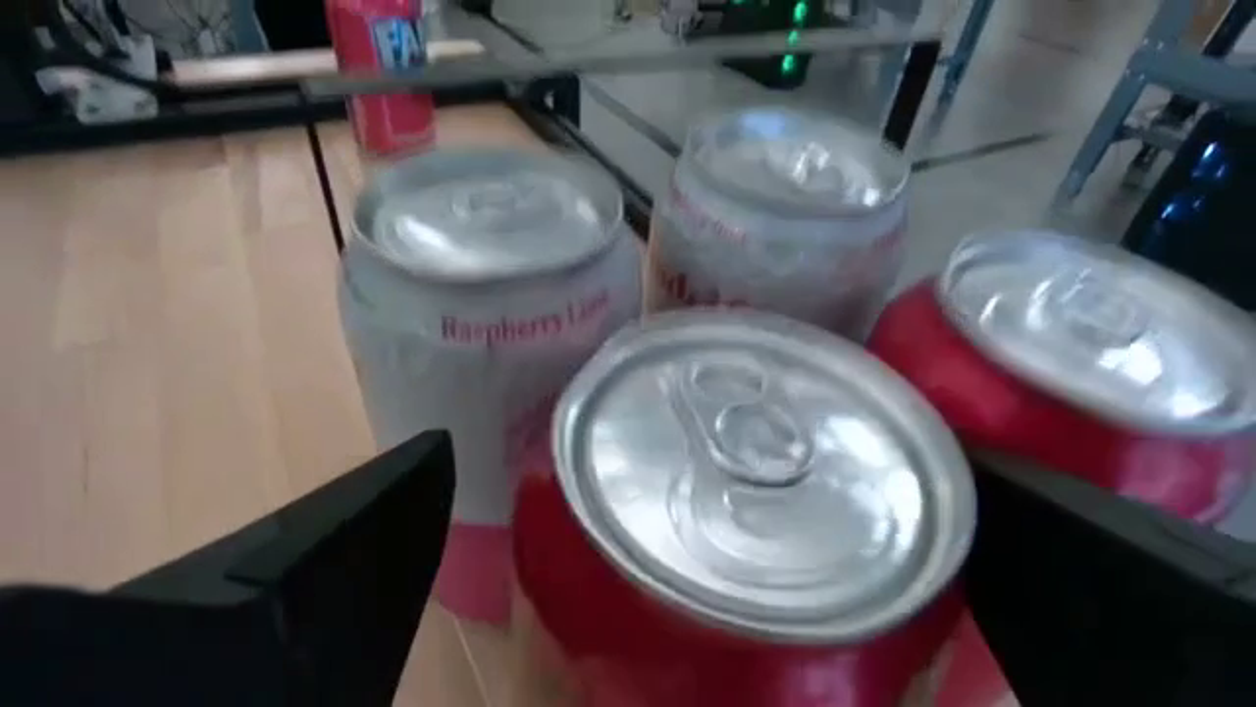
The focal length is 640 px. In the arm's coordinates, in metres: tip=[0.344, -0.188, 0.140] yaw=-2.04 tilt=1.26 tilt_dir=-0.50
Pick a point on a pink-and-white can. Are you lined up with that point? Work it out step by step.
Pink-and-white can: at (491, 271)
Where the gripper would land, going straight down: (684, 461)
Offset right in the picture ≈ -0.036 m
Offset up in the picture ≈ 0.024 m
Picture right, in the arm's axes = (cos(yaw), sin(yaw)) = (cos(-2.04), sin(-2.04)) = (-0.452, -0.892)
Picture up, in the arm's axes = (-sin(yaw), cos(yaw)) = (0.892, -0.452)
Move = offset right × picture right + offset up × picture up = -0.036 × (-0.452, -0.892) + 0.024 × (0.892, -0.452) = (0.038, 0.021) m
Goal = tip + move = (0.344, -0.188) + (0.038, 0.021) = (0.382, -0.167) m
Distance to move = √(0.038² + 0.021²) = 0.043 m
Lined up (within 0.02 m)? 0.043 ≥ 0.02, so no
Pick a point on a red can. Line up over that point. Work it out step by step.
Red can: at (377, 36)
Where the gripper would land, going straight down: (684, 461)
Offset right in the picture ≈ -0.182 m
Offset up in the picture ≈ 0.410 m
Picture right, in the arm's axes = (cos(yaw), sin(yaw)) = (cos(-2.04), sin(-2.04)) = (-0.452, -0.892)
Picture up, in the arm's axes = (-sin(yaw), cos(yaw)) = (0.892, -0.452)
Move = offset right × picture right + offset up × picture up = -0.182 × (-0.452, -0.892) + 0.410 × (0.892, -0.452) = (0.448, -0.023) m
Goal = tip + move = (0.344, -0.188) + (0.448, -0.023) = (0.792, -0.211) m
Distance to move = √(0.448² + (-0.023)²) = 0.449 m
Lined up to begin with (within 0.02 m)? 0.449 ≥ 0.02, so no
